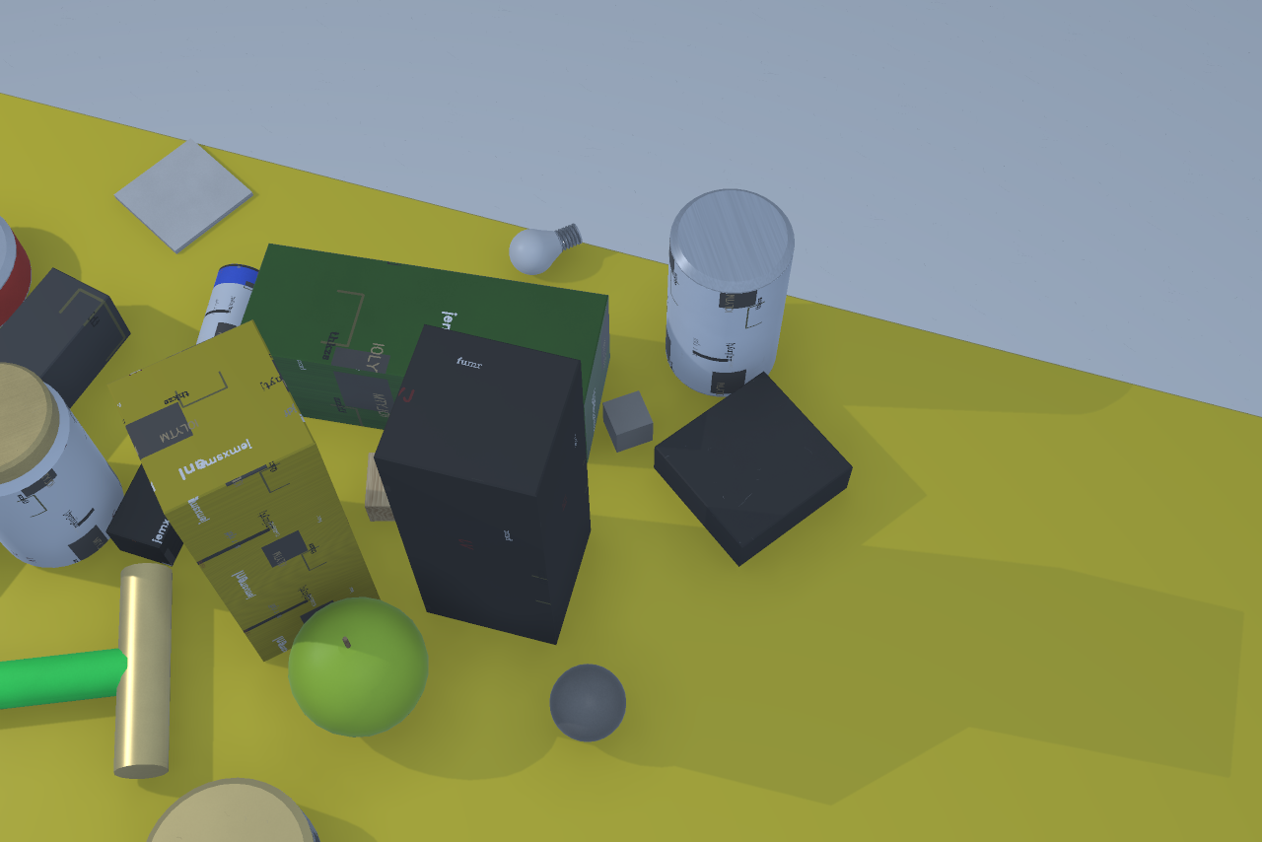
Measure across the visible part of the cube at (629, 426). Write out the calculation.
Real span ≈ 2.9 cm
Edge pixels: (620, 397), (636, 445)
Apparent span = sqrt((636 - 620)^2 + (445 - 397)^2) = 51 px
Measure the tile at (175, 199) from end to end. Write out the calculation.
Real span ≈ 6.1 cm
Edge pixels: (144, 224), (221, 165)
Apparent span = sqrt((221 - 144)^2 + (224 - 165)^2) = 97 px
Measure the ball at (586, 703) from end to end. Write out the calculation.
Real span ≈ 3.9 cm
Edge pixels: (560, 730), (615, 675)
Apparent span = sqrt((615 - 560)^2 + (730 - 675)^2) = 78 px
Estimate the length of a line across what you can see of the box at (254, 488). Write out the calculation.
Real span ≈ 6.9 cm
Edge pixels: (175, 528), (320, 455)
Apparent span = sqrt((320 - 175)^2 + (528 - 455)^2) = 162 px
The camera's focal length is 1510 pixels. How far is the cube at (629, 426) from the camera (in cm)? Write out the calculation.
Distance = focal length * real span / apparent span = 1510 * 2.9 / 51 = 85.9 cm
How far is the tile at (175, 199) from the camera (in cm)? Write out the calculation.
Distance = focal length * real span / apparent span = 1510 * 6.1 / 97 = 95.0 cm
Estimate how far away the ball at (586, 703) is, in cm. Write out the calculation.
Distance = focal length * real span / apparent span = 1510 * 3.9 / 78 = 75.5 cm
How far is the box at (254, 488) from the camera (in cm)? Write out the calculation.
Distance = focal length * real span / apparent span = 1510 * 6.9 / 162 = 64.3 cm
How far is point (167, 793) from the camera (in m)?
0.78
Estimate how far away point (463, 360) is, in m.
0.68
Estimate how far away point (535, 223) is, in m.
2.08
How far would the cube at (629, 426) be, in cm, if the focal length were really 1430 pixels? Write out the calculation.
Distance = focal length * real span / apparent span = 1430 * 2.9 / 51 = 81.3 cm
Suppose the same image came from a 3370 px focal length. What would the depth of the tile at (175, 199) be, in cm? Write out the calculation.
Distance = focal length * real span / apparent span = 3370 * 6.1 / 97 = 211.9 cm
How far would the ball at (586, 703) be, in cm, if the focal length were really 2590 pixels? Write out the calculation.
Distance = focal length * real span / apparent span = 2590 * 3.9 / 78 = 129.5 cm
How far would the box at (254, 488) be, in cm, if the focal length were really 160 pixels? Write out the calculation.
Distance = focal length * real span / apparent span = 160 * 6.9 / 162 = 6.8 cm
